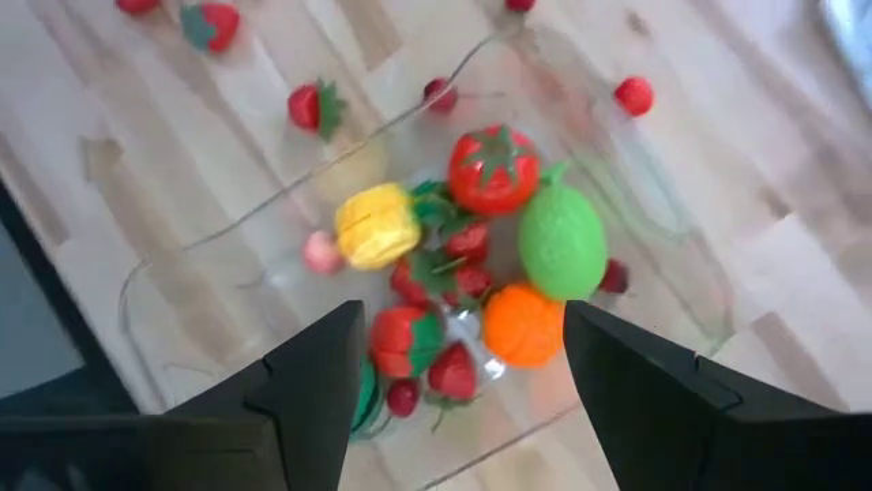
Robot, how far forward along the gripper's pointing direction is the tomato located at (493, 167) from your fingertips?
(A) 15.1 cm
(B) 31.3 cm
(A) 15.1 cm
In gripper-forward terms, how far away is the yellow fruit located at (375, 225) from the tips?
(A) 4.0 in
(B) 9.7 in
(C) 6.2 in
(C) 6.2 in
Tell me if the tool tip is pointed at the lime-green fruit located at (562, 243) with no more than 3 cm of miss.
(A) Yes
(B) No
(B) No
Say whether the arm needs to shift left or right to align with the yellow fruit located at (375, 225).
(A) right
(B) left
(B) left
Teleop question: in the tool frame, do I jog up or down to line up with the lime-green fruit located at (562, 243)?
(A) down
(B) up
(A) down
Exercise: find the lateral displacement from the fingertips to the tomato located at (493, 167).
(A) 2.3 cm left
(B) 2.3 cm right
(B) 2.3 cm right
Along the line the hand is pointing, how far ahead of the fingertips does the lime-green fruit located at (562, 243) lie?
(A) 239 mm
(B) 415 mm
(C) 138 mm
(C) 138 mm
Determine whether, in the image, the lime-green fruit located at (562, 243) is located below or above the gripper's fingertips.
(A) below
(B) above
(B) above
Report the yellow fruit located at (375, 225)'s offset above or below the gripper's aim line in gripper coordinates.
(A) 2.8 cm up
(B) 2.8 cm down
(B) 2.8 cm down
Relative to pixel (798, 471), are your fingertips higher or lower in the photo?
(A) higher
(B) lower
(A) higher
